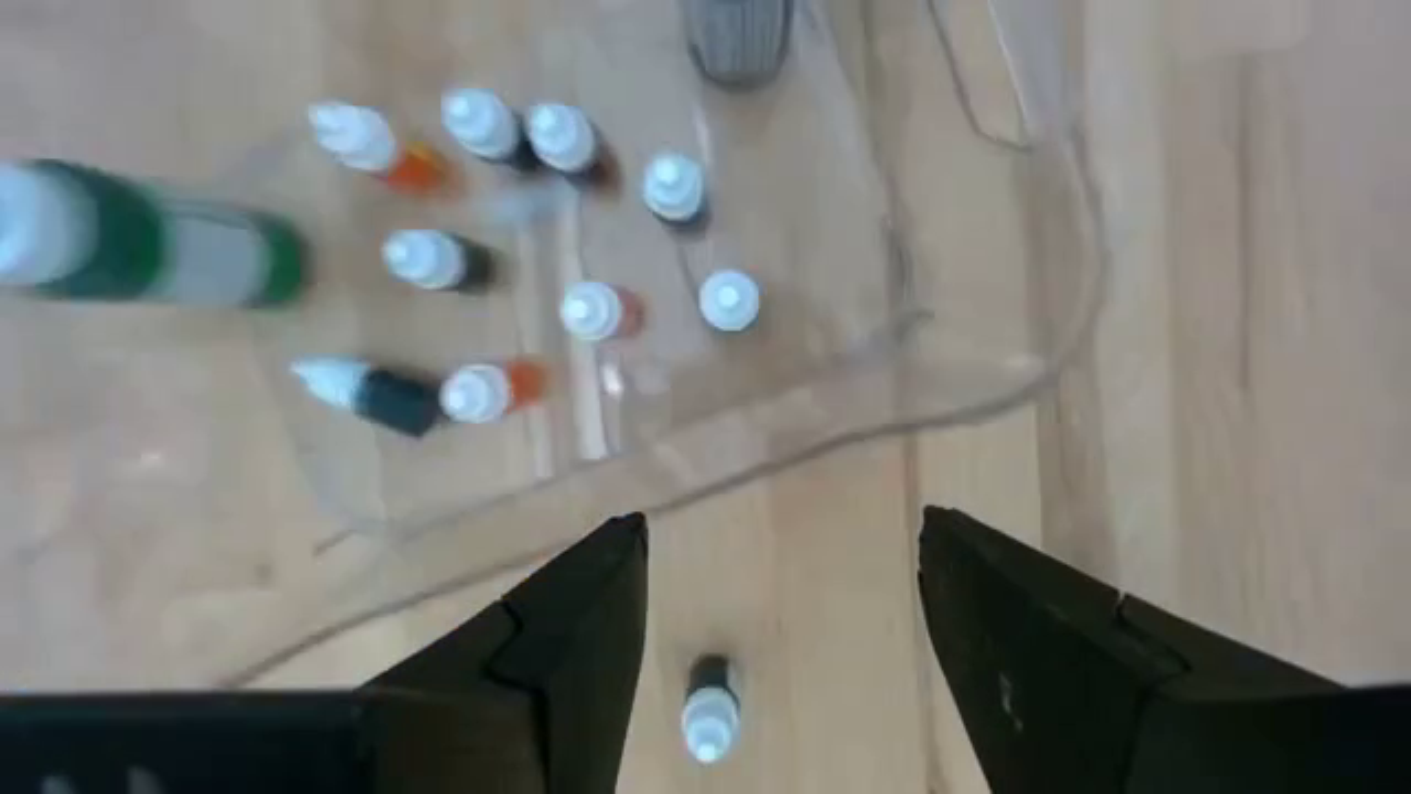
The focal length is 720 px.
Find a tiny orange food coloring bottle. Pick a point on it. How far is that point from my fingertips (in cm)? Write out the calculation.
Where the fingertips would meet: pixel (777, 529), depth ≈ 11.0 cm
Tiny orange food coloring bottle: pixel (356, 133), depth ≈ 20.5 cm
Ahead = object depth − fingertip depth = 20.5 − 11.0 = 9.5 cm
Right of the fingertips ≈ -11.3 cm
Down from the fingertips ≈ -9.8 cm
Distance = √(ahead² + right² + down²) = √(9.5² + (-11.3)² + (-9.8)²) = 17.7 cm
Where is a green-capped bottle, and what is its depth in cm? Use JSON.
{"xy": [104, 239], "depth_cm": 17.2}
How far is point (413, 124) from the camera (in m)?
0.24
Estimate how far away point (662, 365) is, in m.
0.25
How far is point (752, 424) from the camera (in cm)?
24.9
